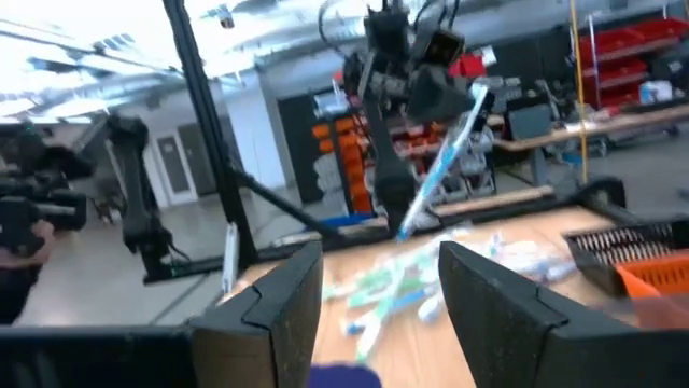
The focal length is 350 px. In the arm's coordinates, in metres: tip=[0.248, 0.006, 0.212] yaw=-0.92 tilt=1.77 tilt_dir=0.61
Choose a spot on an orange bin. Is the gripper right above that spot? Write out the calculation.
Orange bin: at (665, 301)
Going straight down, the gripper lands: below the picture
Offset right in the picture ≈ 0.213 m
Offset up in the picture ≈ 0.147 m
Picture right, in the arm's axes = (cos(yaw), sin(yaw)) = (cos(-0.92), sin(-0.92)) = (0.606, -0.796)
Picture up, in the arm's axes = (-sin(yaw), cos(yaw)) = (0.796, 0.606)
Move = offset right × picture right + offset up × picture up = 0.213 × (0.606, -0.796) + 0.147 × (0.796, 0.606) = (0.246, -0.080) m
New position = tip + move = (0.248, 0.006) + (0.246, -0.080) = (0.494, -0.074) m
Distance to move = √(0.246² + (-0.080)²) = 0.259 m
Lined up (within 0.02 m)? 0.259 ≥ 0.02, so no
